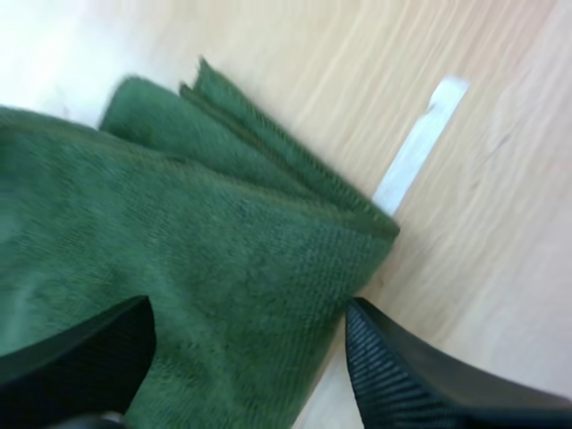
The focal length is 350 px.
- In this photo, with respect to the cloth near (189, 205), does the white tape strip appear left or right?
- Right
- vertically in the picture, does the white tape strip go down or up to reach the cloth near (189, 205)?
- Down
